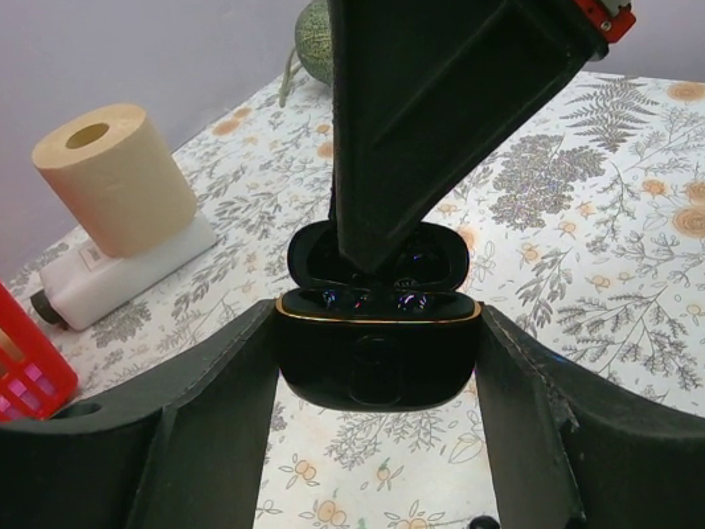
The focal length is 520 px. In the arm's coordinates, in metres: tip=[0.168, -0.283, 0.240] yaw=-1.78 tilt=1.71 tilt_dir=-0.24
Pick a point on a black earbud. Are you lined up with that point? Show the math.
Black earbud: pixel (486, 528)
Going straight down, the gripper lands at: (377, 314)
Error right in the picture ≈ 0.021 m
Error up in the picture ≈ 0.017 m (as if seen from straight overhead; perspective puts the point's pixel below the landing spot)
Picture right, in the arm's axes = (cos(yaw), sin(yaw)) = (cos(-1.78), sin(-1.78)) = (-0.208, -0.978)
Picture up, in the arm's axes = (-sin(yaw), cos(yaw)) = (0.978, -0.208)
Move = error right * picture right + error up * picture up = 0.021 * (-0.208, -0.978) + 0.017 * (0.978, -0.208) = (0.012, -0.024) m
New position = tip + move = (0.168, -0.283) + (0.012, -0.024) = (0.180, -0.307) m
Length of the move = sqrt(0.012^2 + (-0.024)^2) = 0.027 m
Lined up (within 0.02 m)? 0.027 >= 0.02, so no
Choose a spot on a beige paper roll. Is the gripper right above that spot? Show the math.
Beige paper roll: pixel (111, 168)
Going straight down, the gripper lands at: (377, 314)
Error right in the picture ≈ -0.251 m
Error up in the picture ≈ 0.277 m
Picture right, in the arm's axes = (cos(yaw), sin(yaw)) = (cos(-1.78), sin(-1.78)) = (-0.208, -0.978)
Picture up, in the arm's axes = (-sin(yaw), cos(yaw)) = (0.978, -0.208)
Move = error right * picture right + error up * picture up = -0.251 * (-0.208, -0.978) + 0.277 * (0.978, -0.208) = (0.323, 0.188) m
New position = tip + move = (0.168, -0.283) + (0.323, 0.188) = (0.491, -0.095) m
Length of the move = sqrt(0.323^2 + 0.188^2) = 0.374 m
Lined up (within 0.02 m)? 0.374 >= 0.02, so no
